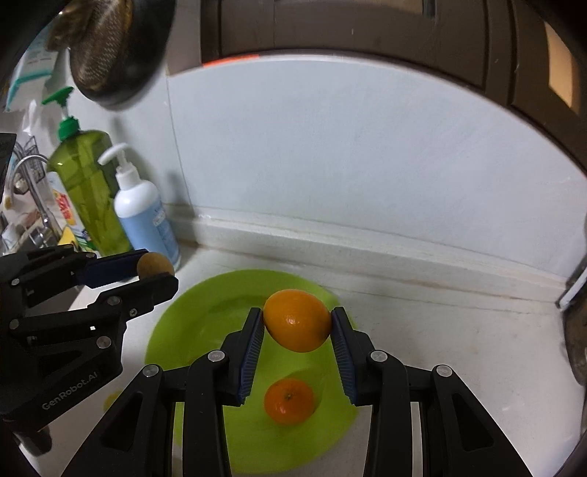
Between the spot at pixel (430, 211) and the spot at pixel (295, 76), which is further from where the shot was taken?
the spot at pixel (430, 211)

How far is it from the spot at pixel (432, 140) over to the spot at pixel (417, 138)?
16 mm

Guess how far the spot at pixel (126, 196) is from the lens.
194 mm

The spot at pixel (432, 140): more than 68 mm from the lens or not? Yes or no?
yes

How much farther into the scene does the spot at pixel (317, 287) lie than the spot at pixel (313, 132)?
53 mm

